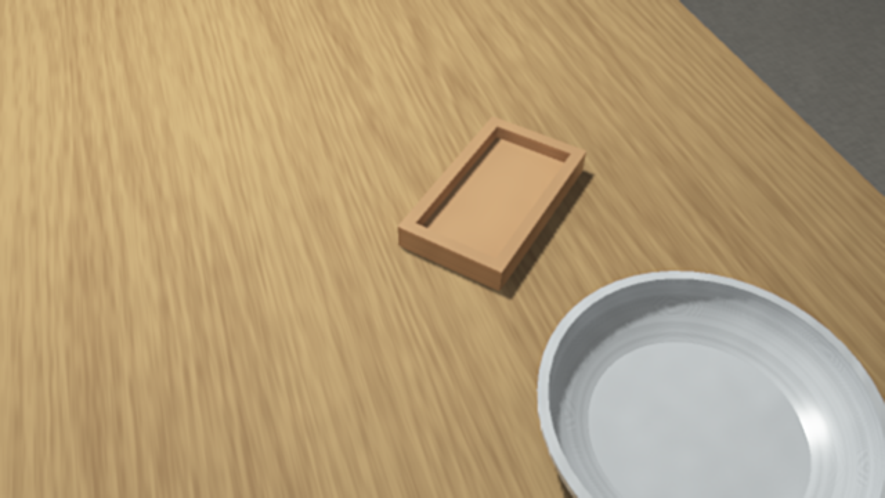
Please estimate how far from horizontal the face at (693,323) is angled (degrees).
Roughly 34°.
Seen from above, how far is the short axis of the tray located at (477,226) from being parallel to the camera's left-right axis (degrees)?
Roughly 30°.
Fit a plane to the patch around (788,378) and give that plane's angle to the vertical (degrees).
Roughly 59°.
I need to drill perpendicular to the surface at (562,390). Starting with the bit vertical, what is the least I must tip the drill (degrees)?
Roughly 44°.
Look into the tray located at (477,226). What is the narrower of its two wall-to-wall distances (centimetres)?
Roughly 5 centimetres.
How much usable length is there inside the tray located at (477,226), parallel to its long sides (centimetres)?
Roughly 9 centimetres.
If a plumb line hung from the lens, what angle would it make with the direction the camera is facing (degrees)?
Roughly 41°.
